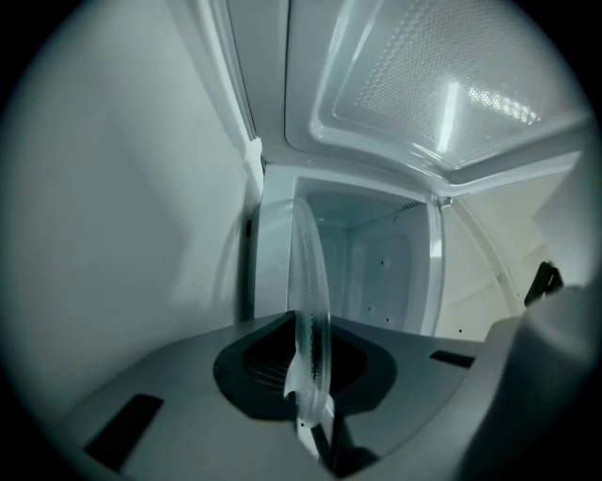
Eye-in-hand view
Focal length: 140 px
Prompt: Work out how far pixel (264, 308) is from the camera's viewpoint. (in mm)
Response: Around 106 mm.

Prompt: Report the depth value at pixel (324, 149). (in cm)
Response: Around 9.8 cm.

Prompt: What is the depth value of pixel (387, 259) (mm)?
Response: Around 245 mm.

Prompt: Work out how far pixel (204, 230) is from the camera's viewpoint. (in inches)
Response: Around 2.9 in.

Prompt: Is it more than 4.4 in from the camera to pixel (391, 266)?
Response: Yes.

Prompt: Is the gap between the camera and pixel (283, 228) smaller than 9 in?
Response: Yes.

